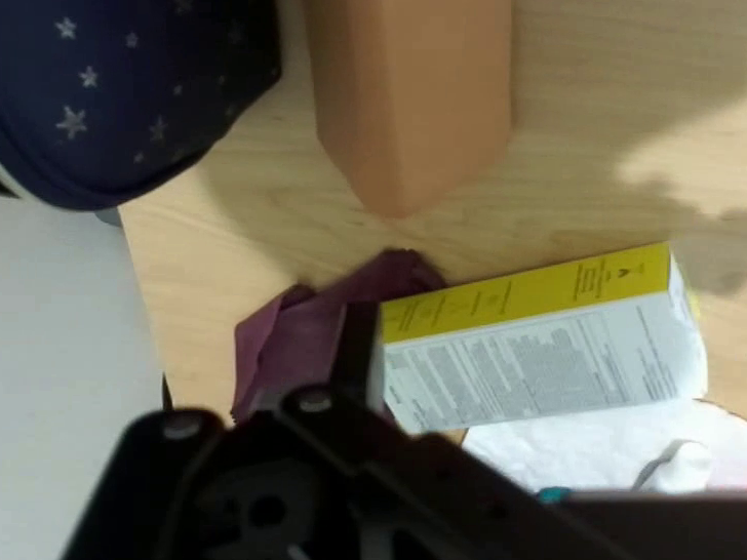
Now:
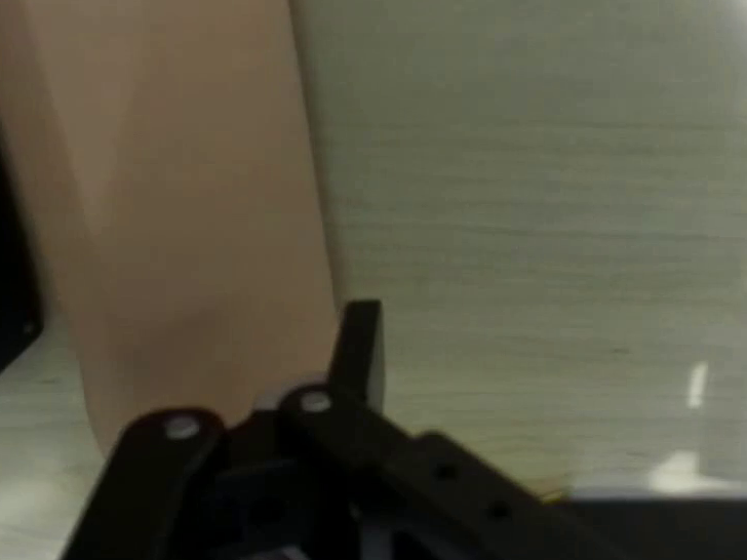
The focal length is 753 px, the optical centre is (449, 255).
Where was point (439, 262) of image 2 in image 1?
[596, 47]
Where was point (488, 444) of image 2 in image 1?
[609, 199]
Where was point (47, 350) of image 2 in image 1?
[281, 93]
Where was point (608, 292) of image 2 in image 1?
[727, 84]
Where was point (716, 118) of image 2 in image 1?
out of view
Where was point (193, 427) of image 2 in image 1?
on the gripper
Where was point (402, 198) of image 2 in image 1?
out of view
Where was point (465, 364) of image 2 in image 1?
[602, 133]
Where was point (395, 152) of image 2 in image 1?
out of view
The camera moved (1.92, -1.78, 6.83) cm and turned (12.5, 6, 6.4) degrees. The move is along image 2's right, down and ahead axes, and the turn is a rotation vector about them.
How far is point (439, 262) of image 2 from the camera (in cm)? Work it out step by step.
Same point in image 1: (596, 47)
Lens distortion: small
Without the rotation = (596, 47) rotated by (-12.5, -6, -6.4) degrees = (498, 208)
Disparity in x = 498 - 439 = 59 px
Pixels from centre = 498 - 449 = 49 px
Depth = (focal length * move right - pixels from centre * move ahead) / disparity = (753 * 1.92 - 49 * 6.83) / 59 = (1445.76 - 334.67) / 59 = 1111.09 / 59 = 18.8 cm
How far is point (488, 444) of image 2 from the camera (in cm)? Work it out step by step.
Same point in image 1: (609, 199)
Lens distortion: small
Without the rotation = (609, 199) rotated by (-12.5, -6, -6.4) degrees = (531, 350)
Disparity in y = 350 - 444 = -94 px
Pixels from centre = 350 - 255 = 95 px
Depth = (focal length * move down - pixels from centre * move ahead) / disparity = (753 * (-1.78) - 95 * 6.83) / (-94) = (-1340.34 - 648.85) / (-94) = -1989.19 / (-94) = 21.2 cm
